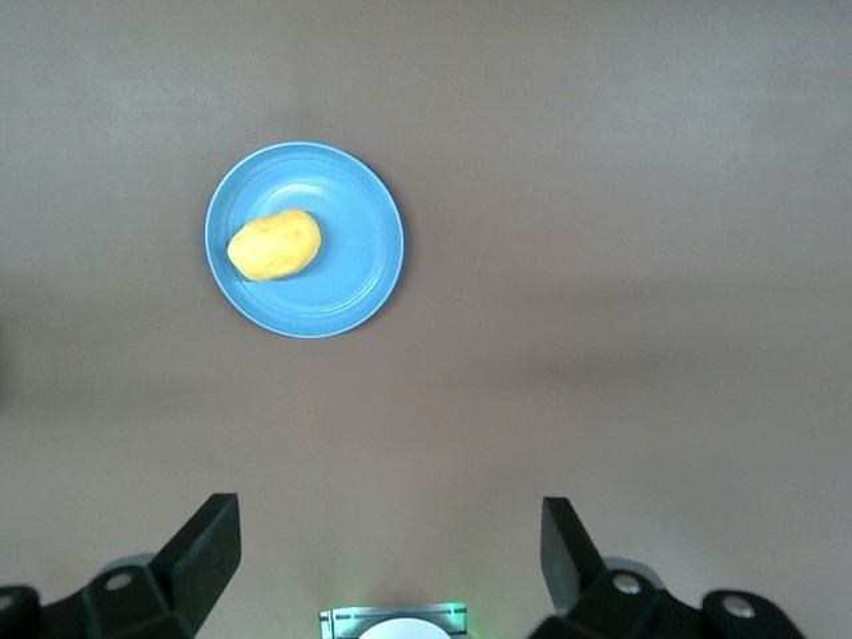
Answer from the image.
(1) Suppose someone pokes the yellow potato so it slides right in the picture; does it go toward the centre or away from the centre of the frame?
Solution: toward the centre
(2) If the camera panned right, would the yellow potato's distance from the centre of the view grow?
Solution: yes
